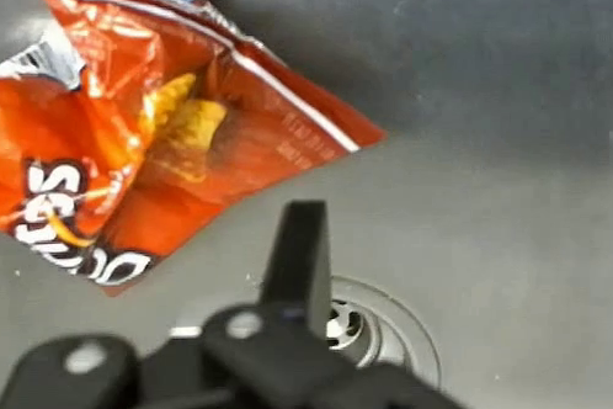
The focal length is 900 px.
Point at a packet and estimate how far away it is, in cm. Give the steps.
Pixel: (143, 118)
Edges: (40, 254), (218, 12)
Apparent span = √((218 - 40)² + (254 - 12)²) = 300 px
True span ≈ 10.4 cm
Depth = focal length × true span / apparent span = 900 × 10.4 / 300 = 31.2 cm
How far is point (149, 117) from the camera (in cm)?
29.4
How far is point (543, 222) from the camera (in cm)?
38.6
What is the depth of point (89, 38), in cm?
28.9
